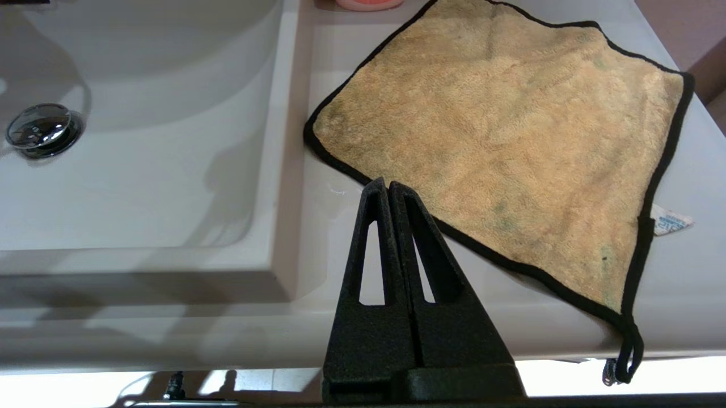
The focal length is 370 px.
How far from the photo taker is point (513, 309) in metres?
0.251

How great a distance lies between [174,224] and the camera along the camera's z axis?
1.036 feet

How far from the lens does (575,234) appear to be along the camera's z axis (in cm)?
27.2

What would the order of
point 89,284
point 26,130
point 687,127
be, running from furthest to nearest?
1. point 26,130
2. point 687,127
3. point 89,284

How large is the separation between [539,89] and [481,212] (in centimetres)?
14.9

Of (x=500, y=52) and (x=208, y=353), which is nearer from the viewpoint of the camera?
(x=208, y=353)

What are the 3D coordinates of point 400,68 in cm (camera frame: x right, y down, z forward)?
(3.5, -13.6, 36.1)

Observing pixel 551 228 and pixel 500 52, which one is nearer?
pixel 551 228

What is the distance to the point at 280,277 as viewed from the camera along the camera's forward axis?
0.234 m

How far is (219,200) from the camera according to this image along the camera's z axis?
32.1 centimetres

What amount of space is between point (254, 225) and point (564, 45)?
1.161 ft

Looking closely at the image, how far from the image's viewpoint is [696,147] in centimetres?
30.8

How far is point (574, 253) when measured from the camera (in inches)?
10.44

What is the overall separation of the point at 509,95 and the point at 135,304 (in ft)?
1.174

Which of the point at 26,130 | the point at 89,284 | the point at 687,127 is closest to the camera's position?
the point at 89,284

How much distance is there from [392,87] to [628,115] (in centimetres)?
21.4

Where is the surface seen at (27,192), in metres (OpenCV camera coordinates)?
(-0.338, -0.013, 0.362)

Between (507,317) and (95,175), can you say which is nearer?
(507,317)

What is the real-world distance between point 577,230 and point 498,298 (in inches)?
3.29

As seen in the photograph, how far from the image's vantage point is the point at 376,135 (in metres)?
0.324

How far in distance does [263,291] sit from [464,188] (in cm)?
17.3

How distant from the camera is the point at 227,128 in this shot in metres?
0.360

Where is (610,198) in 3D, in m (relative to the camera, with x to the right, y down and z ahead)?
(0.194, -0.005, 0.286)
